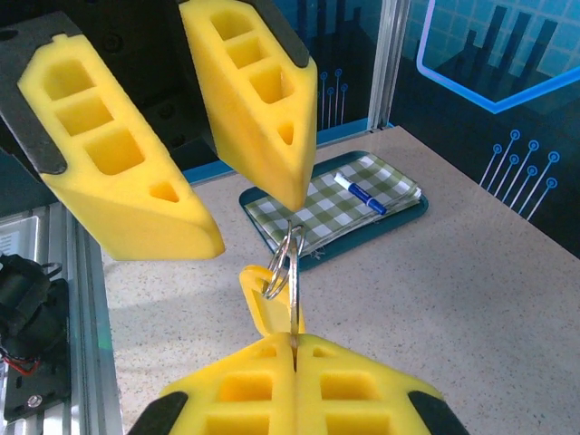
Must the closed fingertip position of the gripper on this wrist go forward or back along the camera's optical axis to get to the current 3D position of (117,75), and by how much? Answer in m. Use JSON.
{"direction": "forward", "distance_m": 0.026}

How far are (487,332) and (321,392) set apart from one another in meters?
0.509

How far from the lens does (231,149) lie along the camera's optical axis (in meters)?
0.123

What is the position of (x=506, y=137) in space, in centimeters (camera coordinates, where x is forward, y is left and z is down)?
(62.1, -37.9, -14.8)

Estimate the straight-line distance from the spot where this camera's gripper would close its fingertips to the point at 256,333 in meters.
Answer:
0.421

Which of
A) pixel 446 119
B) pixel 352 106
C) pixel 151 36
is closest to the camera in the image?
pixel 151 36

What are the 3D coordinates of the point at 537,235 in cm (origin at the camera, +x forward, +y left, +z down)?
(60.4, -42.4, 2.4)

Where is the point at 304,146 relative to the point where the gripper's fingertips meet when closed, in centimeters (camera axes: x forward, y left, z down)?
(-0.2, -0.2, -5.4)

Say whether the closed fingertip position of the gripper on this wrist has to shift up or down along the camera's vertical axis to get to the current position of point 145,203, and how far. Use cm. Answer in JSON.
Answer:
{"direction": "up", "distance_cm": 3.8}

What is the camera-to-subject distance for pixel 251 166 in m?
0.113

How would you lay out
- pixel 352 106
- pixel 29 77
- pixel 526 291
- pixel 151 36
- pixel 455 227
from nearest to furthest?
pixel 29 77, pixel 151 36, pixel 526 291, pixel 455 227, pixel 352 106

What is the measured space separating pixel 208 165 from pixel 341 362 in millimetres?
757

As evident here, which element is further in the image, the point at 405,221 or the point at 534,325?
the point at 405,221

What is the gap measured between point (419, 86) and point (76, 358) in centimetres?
80.3

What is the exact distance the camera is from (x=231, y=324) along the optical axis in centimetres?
50.4

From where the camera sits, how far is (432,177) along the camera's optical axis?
0.723 metres

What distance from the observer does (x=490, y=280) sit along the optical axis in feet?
1.781

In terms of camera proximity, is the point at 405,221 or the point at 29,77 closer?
the point at 29,77

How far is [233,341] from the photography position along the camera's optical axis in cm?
48.6

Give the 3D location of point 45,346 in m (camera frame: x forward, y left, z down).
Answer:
(0.456, 0.319, 0.163)

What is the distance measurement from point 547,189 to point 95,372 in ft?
2.418

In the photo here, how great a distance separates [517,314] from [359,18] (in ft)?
2.067

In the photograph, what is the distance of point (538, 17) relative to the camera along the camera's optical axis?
0.517m

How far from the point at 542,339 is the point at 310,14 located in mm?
671

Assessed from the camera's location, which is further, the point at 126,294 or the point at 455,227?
the point at 455,227

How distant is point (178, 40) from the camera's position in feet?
0.376

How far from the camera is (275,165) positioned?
0.313ft
